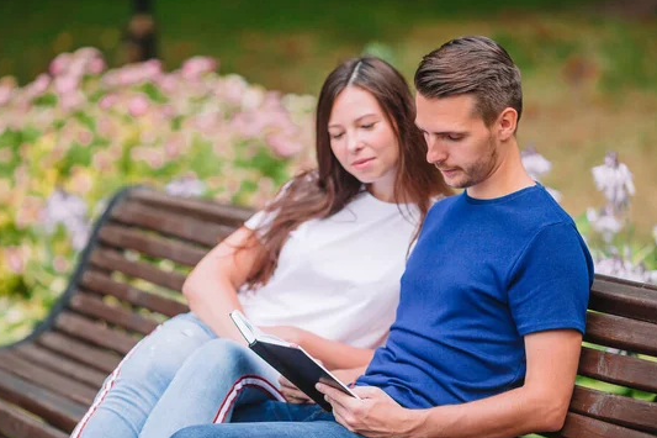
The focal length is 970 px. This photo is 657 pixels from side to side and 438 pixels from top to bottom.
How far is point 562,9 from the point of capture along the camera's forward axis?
39.4 feet

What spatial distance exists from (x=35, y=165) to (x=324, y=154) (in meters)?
2.68

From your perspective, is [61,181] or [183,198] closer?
[183,198]

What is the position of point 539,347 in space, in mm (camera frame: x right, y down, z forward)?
(445, 270, 2053)

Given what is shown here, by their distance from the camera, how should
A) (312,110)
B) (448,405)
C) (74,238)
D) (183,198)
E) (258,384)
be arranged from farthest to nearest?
(312,110) > (74,238) > (183,198) > (258,384) > (448,405)

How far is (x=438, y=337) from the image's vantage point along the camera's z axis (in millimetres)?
2218

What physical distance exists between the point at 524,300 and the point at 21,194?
3.55 metres

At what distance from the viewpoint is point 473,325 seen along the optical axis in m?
2.18

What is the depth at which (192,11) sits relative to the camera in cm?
1369

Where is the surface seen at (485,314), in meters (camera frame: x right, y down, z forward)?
(0.35, 0.21, 2.18)

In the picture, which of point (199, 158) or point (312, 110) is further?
point (312, 110)

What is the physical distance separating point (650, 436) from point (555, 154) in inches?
244

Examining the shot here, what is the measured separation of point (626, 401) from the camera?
2.28m

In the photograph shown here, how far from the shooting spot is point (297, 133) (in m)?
5.29

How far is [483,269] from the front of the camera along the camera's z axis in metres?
2.15

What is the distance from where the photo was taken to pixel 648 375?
7.39 ft

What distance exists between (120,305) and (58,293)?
69 cm

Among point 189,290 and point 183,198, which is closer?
point 189,290

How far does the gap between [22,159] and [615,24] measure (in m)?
7.57

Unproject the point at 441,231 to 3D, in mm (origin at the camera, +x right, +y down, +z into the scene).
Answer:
(274, 30, 2346)

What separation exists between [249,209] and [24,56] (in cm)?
971

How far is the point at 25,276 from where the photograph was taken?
4.84 metres

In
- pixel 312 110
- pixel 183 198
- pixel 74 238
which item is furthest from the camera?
pixel 312 110
